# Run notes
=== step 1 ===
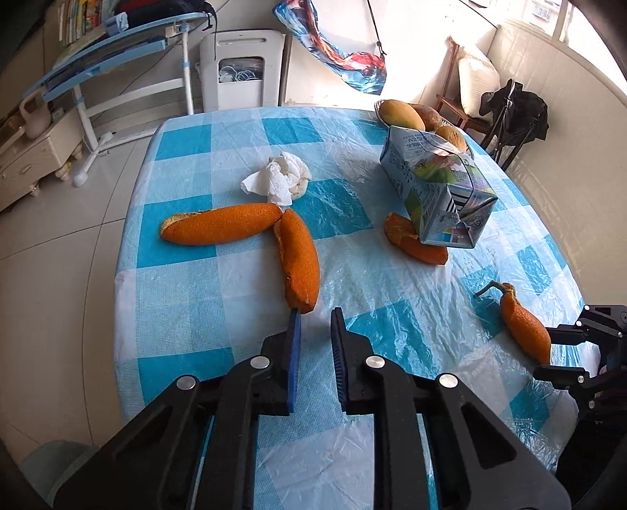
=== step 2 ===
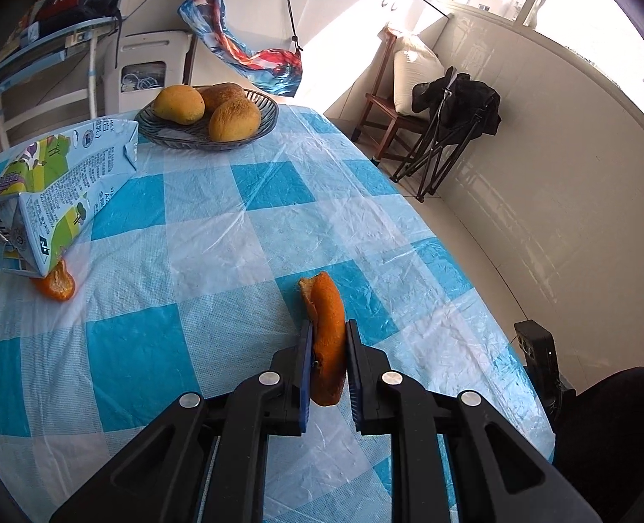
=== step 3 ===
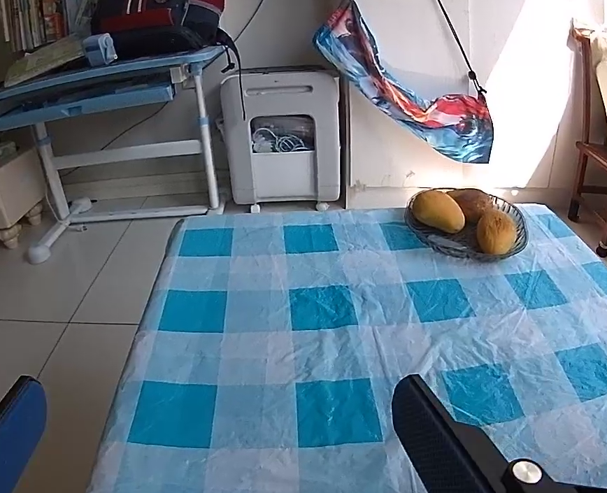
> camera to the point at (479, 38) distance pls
116.0 cm.
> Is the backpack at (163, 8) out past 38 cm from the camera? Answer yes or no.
Yes.
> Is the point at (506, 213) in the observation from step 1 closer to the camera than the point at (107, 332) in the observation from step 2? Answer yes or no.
No.
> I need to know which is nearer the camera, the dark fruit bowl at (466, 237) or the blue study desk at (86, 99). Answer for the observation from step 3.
The dark fruit bowl.
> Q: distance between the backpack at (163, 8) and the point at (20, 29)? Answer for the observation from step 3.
62.1 cm.
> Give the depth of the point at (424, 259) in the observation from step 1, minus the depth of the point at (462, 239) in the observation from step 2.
-91.7 cm.
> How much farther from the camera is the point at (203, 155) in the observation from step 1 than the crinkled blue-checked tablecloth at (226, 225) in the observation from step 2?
3.4 cm.
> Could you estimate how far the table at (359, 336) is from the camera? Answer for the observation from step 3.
34.0 cm.
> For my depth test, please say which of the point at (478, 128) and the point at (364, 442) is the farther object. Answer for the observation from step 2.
The point at (478, 128).
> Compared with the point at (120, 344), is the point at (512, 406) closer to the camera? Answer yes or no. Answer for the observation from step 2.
No.
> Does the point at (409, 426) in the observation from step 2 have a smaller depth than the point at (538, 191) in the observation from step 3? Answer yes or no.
Yes.
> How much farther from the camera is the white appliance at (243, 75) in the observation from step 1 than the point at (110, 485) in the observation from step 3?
60.3 cm.
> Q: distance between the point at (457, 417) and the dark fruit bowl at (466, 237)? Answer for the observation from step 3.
24.4 cm.
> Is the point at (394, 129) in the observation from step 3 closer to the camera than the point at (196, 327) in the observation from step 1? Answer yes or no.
No.
